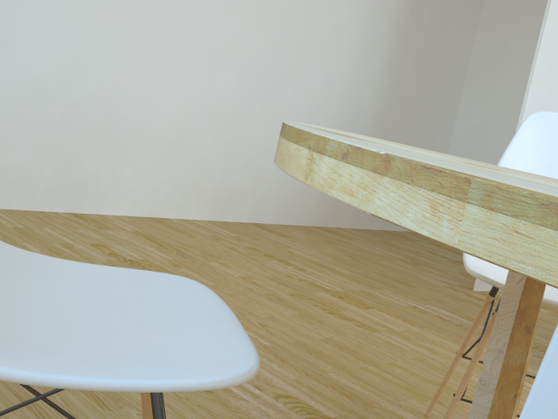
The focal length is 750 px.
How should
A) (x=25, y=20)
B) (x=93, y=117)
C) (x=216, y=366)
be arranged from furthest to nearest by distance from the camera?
(x=93, y=117) → (x=25, y=20) → (x=216, y=366)

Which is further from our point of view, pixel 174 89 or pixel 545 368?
pixel 174 89

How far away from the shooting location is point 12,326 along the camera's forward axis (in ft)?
2.81

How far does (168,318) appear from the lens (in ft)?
3.16

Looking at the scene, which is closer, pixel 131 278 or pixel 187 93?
pixel 131 278

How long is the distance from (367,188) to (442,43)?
5.07m

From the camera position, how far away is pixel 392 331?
2906 millimetres

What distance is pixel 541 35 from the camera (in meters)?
3.87

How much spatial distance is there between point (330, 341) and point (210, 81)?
6.58ft

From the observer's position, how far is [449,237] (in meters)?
0.69

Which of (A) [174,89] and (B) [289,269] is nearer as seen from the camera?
(B) [289,269]

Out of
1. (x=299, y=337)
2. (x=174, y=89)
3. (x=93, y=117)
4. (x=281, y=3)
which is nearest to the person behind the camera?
(x=299, y=337)

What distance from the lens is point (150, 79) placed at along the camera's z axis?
12.7 ft

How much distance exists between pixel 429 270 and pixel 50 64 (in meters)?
2.37

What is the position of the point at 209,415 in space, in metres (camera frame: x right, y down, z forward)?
(-0.16, 0.48, 1.83)

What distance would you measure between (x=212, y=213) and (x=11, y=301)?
348cm

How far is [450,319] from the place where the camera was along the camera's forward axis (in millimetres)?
3304

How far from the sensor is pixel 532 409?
0.22m

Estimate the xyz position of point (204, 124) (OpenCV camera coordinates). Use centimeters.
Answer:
(-41, -47, 419)

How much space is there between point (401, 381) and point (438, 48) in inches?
148

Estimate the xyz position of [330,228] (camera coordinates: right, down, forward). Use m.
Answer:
(0.35, 0.13, 5.14)

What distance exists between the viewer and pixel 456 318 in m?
3.34

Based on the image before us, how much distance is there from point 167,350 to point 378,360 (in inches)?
69.0
